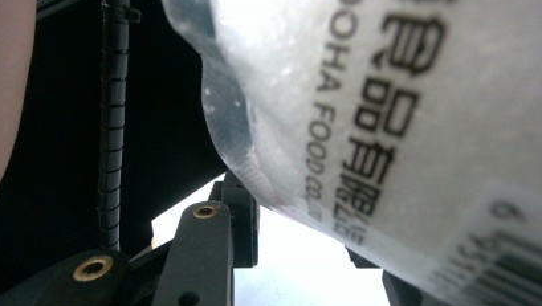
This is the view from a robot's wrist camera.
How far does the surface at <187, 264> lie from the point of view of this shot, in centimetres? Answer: 6.5
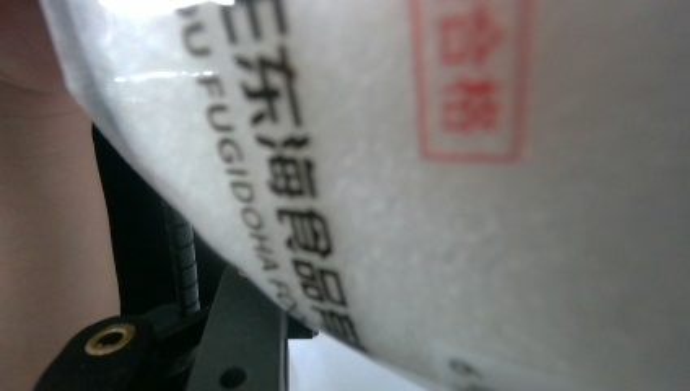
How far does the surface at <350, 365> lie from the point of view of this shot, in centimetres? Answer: 24.8
